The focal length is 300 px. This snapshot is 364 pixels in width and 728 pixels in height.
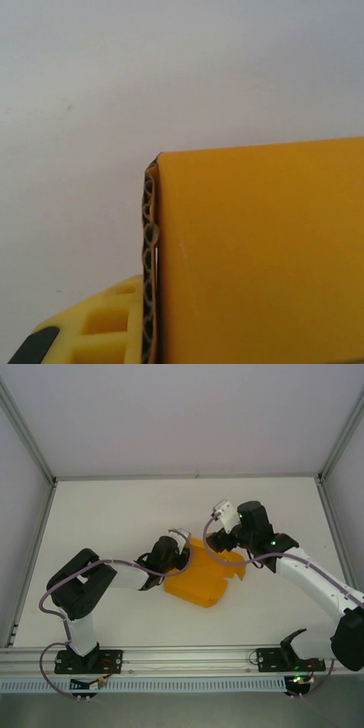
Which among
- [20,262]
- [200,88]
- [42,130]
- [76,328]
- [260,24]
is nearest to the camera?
[76,328]

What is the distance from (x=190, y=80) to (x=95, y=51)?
0.078m

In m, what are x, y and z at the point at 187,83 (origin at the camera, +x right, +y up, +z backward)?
(0.004, 0.071, -0.216)

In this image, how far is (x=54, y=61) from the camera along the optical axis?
21.2cm

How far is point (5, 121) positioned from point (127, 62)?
9.7 cm

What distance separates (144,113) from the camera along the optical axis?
195 millimetres

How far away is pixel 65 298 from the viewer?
13.0cm

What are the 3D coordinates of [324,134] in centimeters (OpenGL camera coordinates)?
(9.5, 3.2, -20.5)

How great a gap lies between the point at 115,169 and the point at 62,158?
32 mm

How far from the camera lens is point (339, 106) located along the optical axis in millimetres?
222

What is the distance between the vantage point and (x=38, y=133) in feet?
0.577

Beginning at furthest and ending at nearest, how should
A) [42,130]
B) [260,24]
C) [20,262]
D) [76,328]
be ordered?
[260,24] > [42,130] > [20,262] > [76,328]

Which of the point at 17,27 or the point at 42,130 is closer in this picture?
the point at 42,130

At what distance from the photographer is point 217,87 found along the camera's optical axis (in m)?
0.217

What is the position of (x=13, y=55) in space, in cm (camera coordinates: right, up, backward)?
(-12.5, 9.4, -21.1)

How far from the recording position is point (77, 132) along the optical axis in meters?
0.180

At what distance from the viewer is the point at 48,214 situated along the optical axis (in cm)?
14.9

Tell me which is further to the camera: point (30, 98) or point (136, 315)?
point (30, 98)

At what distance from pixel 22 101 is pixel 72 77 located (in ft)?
0.126

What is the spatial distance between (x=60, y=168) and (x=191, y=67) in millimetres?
126

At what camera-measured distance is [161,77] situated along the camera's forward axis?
216 mm
